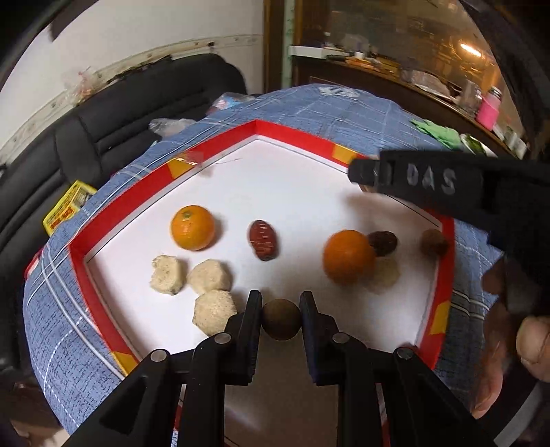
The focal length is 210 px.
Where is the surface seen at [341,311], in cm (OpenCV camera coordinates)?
(4.2, 4.3, 12.8)

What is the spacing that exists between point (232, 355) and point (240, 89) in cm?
132.9

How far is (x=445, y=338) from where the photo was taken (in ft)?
0.37

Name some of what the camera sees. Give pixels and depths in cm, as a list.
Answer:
- red date (263, 239): 13.9 cm
- small round brown fruit (281, 319): 10.0 cm

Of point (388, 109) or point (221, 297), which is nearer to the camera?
point (221, 297)

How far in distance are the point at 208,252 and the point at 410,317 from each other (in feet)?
0.51

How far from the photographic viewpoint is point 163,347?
10.7 centimetres

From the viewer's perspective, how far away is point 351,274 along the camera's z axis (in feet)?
0.39

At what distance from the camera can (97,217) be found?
5.27 inches

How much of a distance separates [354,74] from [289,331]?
1.00 meters

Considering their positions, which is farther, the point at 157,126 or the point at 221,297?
the point at 157,126

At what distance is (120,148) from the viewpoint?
67.9 centimetres

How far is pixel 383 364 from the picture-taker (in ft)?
0.20

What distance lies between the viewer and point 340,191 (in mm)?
200

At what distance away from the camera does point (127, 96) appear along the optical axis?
607mm

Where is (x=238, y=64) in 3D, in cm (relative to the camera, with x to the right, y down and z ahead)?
(-25.1, -119.0, 100.4)

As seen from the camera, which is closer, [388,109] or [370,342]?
[370,342]

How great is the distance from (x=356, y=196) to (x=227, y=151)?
0.509 feet
